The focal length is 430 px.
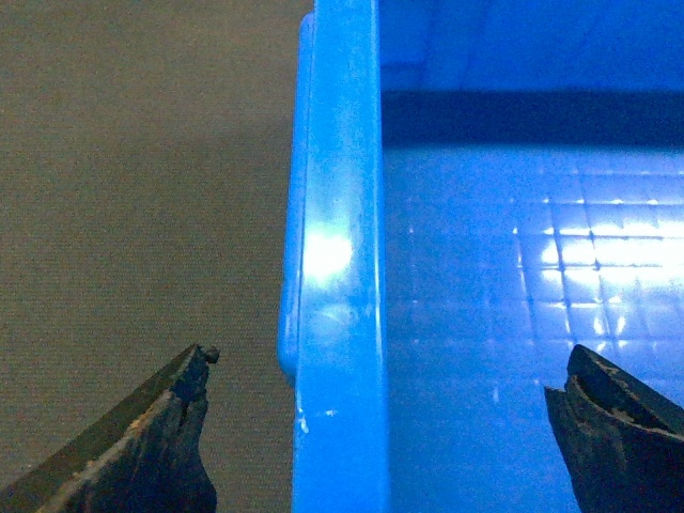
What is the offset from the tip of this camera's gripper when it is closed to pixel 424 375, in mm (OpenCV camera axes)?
(29, 33, 126)

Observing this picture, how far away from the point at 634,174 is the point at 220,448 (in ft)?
0.96

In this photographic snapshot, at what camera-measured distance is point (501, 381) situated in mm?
226

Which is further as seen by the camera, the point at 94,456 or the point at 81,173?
the point at 81,173

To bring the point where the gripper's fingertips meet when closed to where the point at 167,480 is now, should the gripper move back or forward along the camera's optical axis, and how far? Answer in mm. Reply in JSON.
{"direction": "back", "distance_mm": 23}

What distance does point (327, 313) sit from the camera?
77mm

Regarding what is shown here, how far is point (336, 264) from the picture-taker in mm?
80

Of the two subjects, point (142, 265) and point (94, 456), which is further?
point (142, 265)

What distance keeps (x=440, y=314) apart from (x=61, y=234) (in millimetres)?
228

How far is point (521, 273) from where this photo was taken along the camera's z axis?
250 millimetres

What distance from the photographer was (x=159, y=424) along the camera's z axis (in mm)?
76

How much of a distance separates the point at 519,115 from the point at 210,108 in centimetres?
21.1

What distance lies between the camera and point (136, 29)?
0.34 m

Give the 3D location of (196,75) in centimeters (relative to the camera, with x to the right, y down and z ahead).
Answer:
(-11.3, -14.0, 31.4)

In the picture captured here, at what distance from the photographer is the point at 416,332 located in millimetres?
235

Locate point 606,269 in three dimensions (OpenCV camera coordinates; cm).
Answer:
(14.7, 0.1, 25.2)

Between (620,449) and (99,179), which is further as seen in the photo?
(99,179)

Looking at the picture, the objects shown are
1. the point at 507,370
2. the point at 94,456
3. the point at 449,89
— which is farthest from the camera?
the point at 449,89

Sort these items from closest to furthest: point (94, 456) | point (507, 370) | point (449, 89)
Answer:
point (94, 456) < point (507, 370) < point (449, 89)

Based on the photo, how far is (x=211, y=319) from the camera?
0.782 feet

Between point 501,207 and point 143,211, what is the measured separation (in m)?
0.22

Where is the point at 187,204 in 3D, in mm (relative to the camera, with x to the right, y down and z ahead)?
(-101, -39, 268)

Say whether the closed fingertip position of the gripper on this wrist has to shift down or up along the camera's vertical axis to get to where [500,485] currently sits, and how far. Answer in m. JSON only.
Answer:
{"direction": "down", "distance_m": 0.081}

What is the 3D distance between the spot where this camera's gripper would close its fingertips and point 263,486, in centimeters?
14.3

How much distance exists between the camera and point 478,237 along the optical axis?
0.26 meters

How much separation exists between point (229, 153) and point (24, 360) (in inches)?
6.46

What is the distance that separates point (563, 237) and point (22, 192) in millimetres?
333
